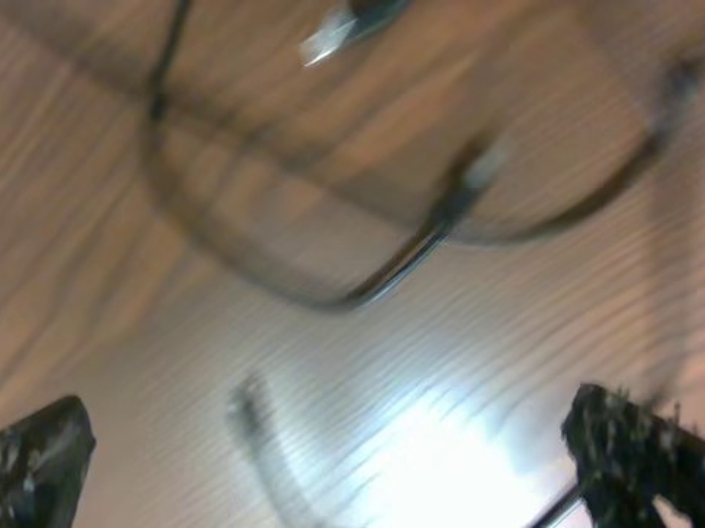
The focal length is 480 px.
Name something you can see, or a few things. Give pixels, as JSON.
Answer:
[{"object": "blurred black cable", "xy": [400, 272]}]

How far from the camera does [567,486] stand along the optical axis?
261 millimetres

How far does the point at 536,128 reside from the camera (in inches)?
8.43

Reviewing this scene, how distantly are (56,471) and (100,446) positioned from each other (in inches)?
8.82

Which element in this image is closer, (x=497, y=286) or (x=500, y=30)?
(x=500, y=30)

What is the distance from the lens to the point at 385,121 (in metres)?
0.215

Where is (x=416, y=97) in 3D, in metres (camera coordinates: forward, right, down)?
(0.212, 0.028, -0.074)

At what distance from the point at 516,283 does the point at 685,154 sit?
3.48 inches

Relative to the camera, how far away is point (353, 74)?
21.0cm

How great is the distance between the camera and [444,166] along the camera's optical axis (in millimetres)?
220

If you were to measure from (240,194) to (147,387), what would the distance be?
0.123 metres

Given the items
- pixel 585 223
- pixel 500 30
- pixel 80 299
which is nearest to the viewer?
pixel 500 30

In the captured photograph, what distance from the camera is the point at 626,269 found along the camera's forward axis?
9.02 inches

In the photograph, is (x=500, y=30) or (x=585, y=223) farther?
(x=585, y=223)

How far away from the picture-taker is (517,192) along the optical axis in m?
0.222

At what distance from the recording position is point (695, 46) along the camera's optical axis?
20.3 cm

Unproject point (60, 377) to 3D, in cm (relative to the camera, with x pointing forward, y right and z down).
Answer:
(25.8, -16.6, 6.5)

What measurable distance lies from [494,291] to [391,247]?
0.054 meters
